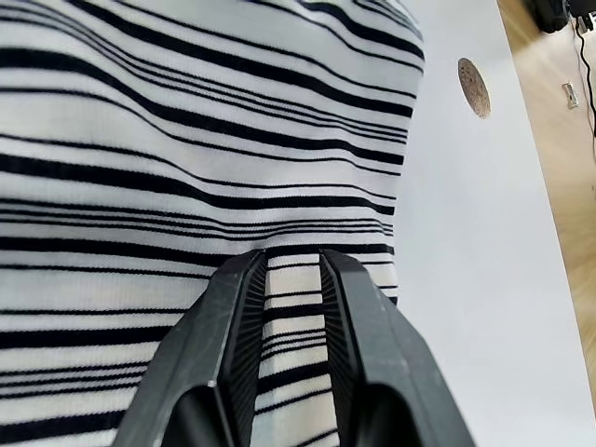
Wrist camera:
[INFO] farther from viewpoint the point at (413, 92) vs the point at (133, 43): point at (413, 92)
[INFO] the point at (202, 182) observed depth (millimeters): 95
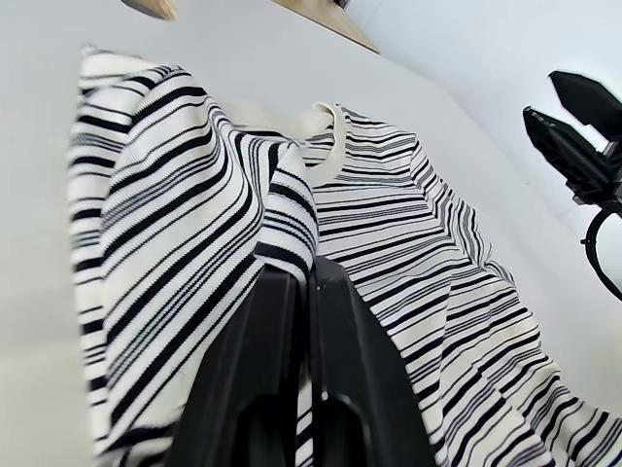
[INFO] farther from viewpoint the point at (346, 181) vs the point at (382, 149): point at (382, 149)
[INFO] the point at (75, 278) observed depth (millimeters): 109
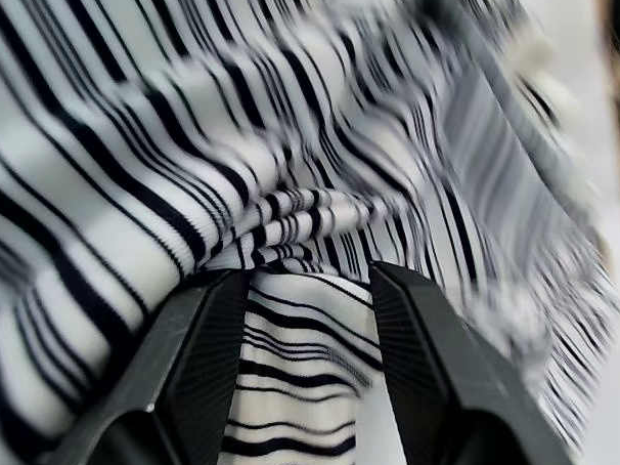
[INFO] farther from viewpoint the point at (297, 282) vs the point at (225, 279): point at (297, 282)
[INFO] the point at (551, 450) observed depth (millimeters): 44
